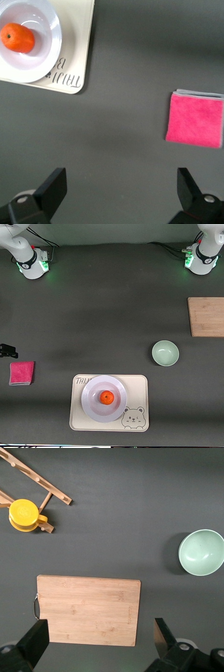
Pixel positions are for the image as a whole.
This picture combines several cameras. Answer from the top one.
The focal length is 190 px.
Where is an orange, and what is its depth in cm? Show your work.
Position in the image: (17, 37)
Edges: (12, 50), (22, 25)
Span in pixels = sqrt((22 - 12)^2 + (50 - 25)^2) = 27 px
Real span: about 6.6 cm
Distance from the camera = focal length * real span / span in pixels = 190 * 6.6 / 27 = 46.4 cm
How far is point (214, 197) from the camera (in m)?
0.104
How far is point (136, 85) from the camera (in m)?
0.454
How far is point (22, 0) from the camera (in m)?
0.459
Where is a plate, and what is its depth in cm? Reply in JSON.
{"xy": [47, 19], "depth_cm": 46.1}
